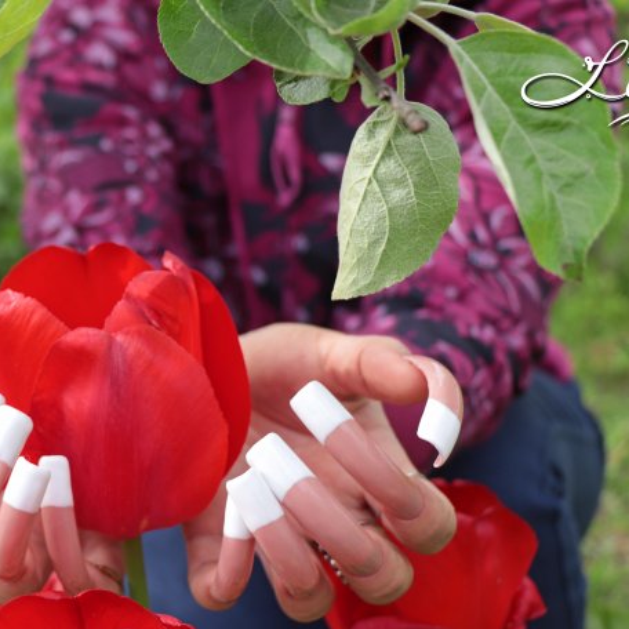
narrower than 0.1 m, the red flower @ (x=115, y=378)? (Y/N) Answer: Y
Can you tell how far the red flower @ (x=115, y=378) is from the camera? No need to be exact. Answer: 0.57 m
Report the point-to-point distance between the red flower @ (x=115, y=378) and the green leaf @ (x=542, y=144). No need to be exact. Answer: 0.16 m
